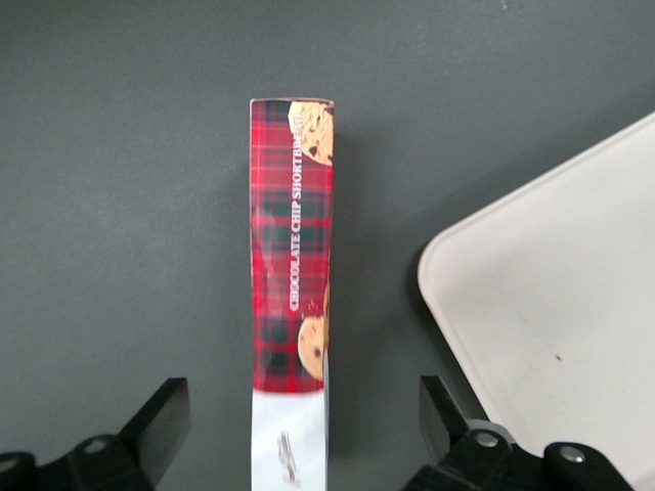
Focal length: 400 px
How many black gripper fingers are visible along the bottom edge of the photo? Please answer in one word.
Two

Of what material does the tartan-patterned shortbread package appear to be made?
The package appears to be made of thin printed cardboard.

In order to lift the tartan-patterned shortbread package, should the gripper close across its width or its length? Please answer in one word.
Width

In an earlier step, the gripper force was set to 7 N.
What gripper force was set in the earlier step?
The gripper force was set to 7 N.

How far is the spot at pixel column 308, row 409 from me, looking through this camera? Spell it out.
One hundred ninety-nine millimetres.

